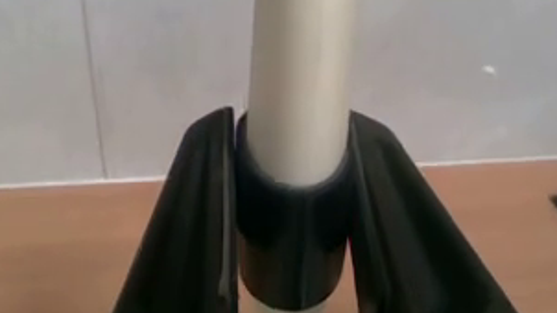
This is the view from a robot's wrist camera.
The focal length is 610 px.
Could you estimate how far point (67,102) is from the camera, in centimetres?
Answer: 60.9 cm
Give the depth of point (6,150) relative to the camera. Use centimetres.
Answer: 62.8 cm
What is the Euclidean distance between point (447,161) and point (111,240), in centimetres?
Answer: 42.0 cm
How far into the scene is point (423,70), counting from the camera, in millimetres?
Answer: 669 mm
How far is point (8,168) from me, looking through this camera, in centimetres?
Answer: 63.9 cm
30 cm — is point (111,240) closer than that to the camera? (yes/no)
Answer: No
